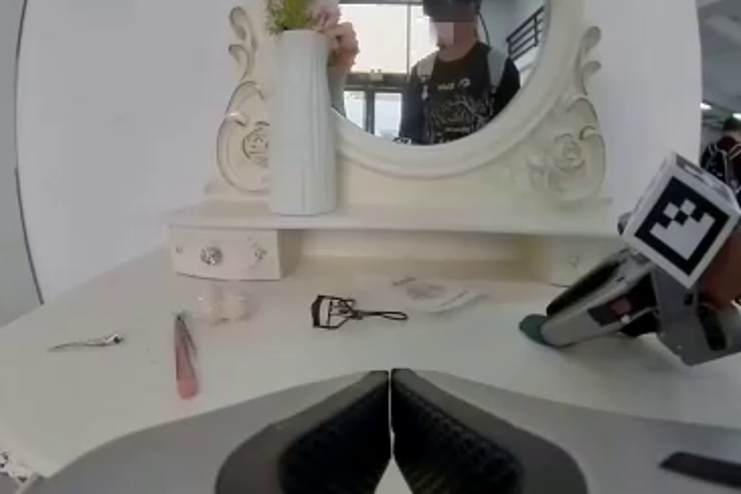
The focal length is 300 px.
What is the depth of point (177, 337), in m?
0.250
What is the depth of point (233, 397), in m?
0.195
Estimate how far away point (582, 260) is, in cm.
38.6
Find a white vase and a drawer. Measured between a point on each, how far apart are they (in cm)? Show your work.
White vase: at (304, 185), depth ~ 38.3 cm
Drawer: at (201, 254), depth ~ 37.4 cm
Difference in the image plane ~ 17.1 cm
Depth difference = 38.3 - 37.4 = 0.9 cm
Straight-line distance = sqrt(difference in the image plane**2 + depth difference**2) = sqrt(17.1**2 + 0.9**2) = 17.1 cm
